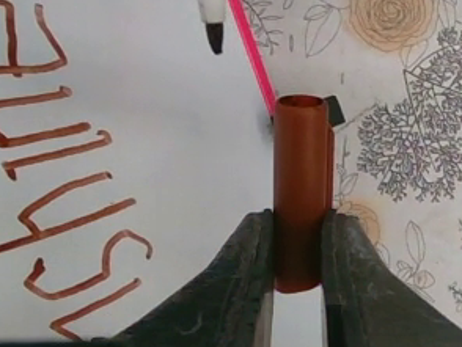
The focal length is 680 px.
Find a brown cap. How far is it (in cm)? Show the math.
Pixel: (304, 162)
Endpoints: (274, 193), (330, 193)
Span in pixels = 330 - 274 = 56 px
Physical span ≈ 1.1 cm
Distance from the camera = focal length × physical span / span in pixels = 680 × 1.1 / 56 = 13.4 cm
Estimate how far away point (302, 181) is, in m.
0.135
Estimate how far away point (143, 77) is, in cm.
25.4
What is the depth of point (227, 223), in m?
0.267
